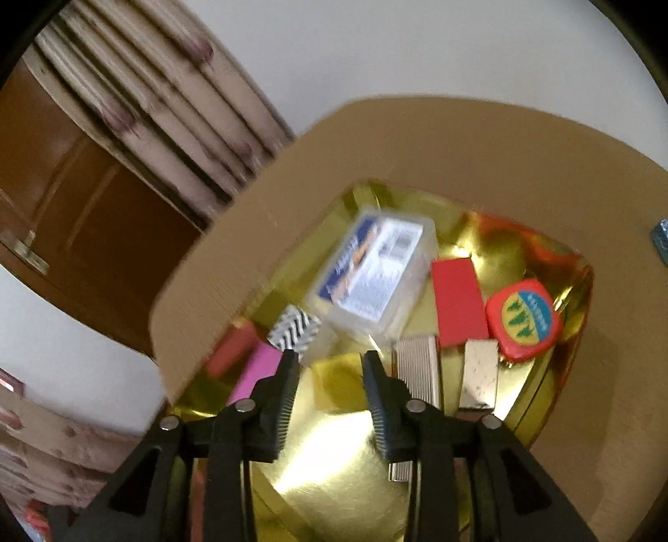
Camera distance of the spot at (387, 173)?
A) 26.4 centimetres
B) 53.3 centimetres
A

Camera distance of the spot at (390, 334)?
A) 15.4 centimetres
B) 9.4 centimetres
A

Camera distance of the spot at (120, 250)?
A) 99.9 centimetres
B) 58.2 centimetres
B

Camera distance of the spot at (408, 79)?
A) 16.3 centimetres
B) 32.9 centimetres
B

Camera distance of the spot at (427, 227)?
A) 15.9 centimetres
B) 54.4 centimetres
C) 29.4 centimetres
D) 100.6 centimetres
A

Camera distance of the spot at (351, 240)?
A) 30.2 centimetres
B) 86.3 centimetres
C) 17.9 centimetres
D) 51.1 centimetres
C

